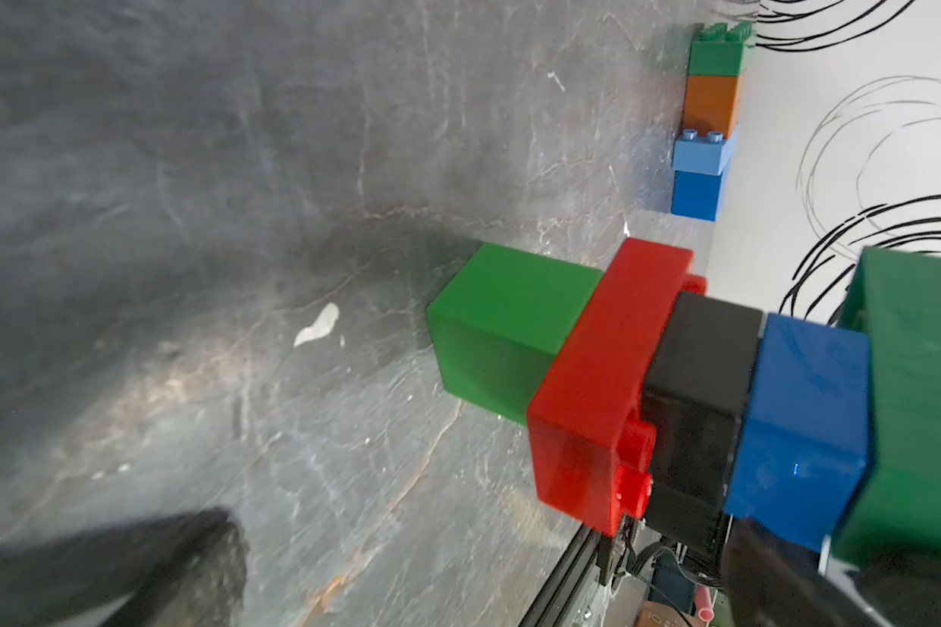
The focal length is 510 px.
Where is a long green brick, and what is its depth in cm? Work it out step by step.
Location: (503, 315)
Edges: (460, 397), (534, 254)
Size in pixels = √((534 − 460)² + (397 − 254)²) = 161 px
Real size ≈ 4.3 cm
Depth = focal length × real size / size in pixels = 510 × 4.3 / 161 = 13.6 cm
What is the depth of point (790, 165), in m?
0.641
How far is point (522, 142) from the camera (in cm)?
16.3
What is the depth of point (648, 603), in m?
0.709
